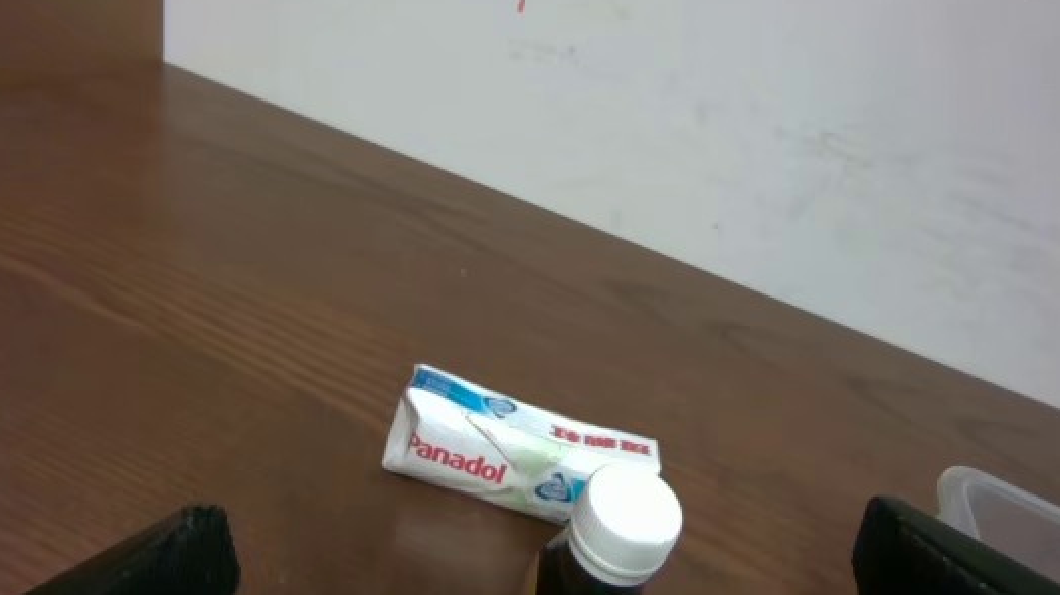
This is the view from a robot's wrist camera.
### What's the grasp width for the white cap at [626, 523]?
Probably around 28 millimeters.

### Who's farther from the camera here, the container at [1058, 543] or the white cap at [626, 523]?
The container sits farther back.

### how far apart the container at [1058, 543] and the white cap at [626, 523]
Straight line: 204 millimeters.

